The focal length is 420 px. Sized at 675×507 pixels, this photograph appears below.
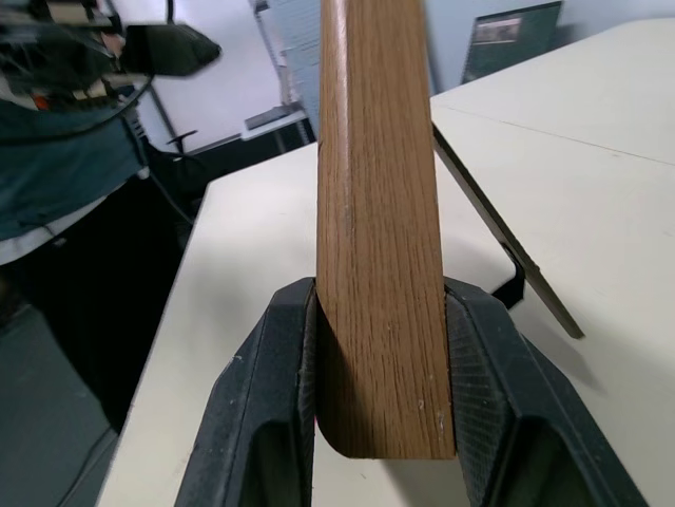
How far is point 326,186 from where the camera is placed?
0.093 m

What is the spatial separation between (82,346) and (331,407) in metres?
0.900

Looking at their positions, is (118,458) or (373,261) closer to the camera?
(373,261)

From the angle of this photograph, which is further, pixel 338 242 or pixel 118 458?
pixel 118 458

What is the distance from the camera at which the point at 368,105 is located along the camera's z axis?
94 mm

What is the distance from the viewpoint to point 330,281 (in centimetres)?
8.3

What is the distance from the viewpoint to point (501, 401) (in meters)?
0.059

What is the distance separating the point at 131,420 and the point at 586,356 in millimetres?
240

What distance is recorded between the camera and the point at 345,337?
0.079 meters

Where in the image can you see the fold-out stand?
(515,288)

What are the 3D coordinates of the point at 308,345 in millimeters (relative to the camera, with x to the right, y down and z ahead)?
(-4, 15, 69)

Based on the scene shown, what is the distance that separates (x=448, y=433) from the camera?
0.244ft

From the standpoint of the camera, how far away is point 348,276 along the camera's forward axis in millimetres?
81

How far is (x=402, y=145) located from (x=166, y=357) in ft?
0.840

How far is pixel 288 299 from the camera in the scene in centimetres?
7.8

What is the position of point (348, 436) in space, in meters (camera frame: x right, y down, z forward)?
(0.003, 0.034, 0.076)

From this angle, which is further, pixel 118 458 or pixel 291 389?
pixel 118 458
